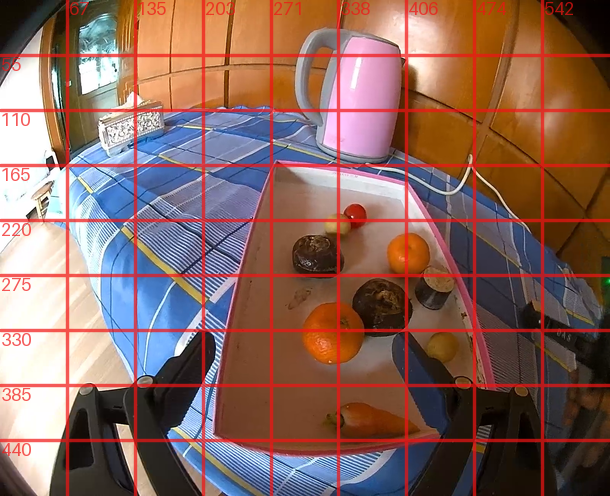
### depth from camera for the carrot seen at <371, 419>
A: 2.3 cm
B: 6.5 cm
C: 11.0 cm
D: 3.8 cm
C

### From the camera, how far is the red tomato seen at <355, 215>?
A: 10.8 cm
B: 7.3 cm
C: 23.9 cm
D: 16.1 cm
C

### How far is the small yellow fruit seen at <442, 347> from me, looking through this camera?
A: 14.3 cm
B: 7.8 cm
A

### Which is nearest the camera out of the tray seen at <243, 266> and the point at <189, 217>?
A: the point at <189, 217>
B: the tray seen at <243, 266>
B

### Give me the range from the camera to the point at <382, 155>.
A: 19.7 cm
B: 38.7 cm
B

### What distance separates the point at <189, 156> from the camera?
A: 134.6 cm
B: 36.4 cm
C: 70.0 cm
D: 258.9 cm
B

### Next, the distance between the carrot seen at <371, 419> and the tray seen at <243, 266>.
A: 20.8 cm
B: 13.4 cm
B

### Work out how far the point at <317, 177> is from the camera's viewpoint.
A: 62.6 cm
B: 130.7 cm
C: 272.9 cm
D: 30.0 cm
D

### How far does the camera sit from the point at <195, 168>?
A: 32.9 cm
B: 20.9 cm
A

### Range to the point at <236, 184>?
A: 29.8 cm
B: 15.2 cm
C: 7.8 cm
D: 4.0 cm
A

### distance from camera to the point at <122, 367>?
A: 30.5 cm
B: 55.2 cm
B

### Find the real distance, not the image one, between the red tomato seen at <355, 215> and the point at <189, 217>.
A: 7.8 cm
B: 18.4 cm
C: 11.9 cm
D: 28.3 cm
B

